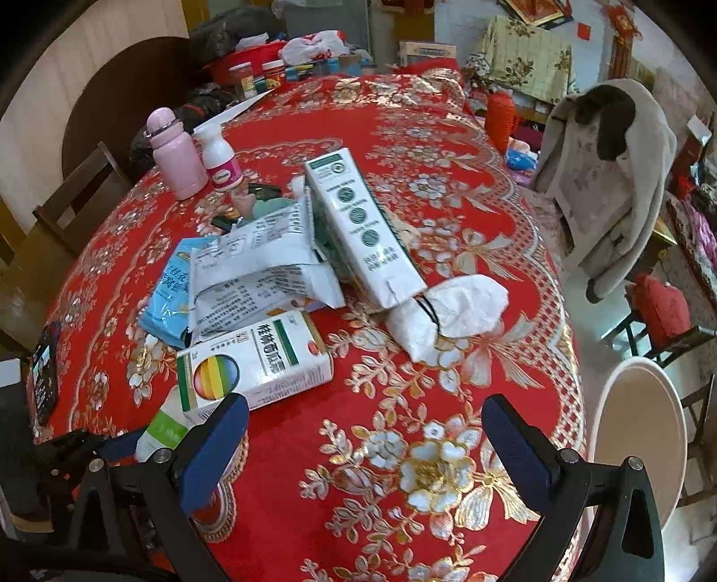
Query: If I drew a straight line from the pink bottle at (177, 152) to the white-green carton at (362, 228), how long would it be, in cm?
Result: Around 35.9 centimeters
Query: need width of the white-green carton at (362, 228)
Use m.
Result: Around 0.039 meters
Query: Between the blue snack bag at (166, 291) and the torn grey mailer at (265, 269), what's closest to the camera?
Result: The torn grey mailer
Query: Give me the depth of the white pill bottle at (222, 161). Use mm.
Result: Around 312 millimeters
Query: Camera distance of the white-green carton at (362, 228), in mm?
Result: Around 171 millimeters
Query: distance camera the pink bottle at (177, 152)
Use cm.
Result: Around 29.3 centimeters
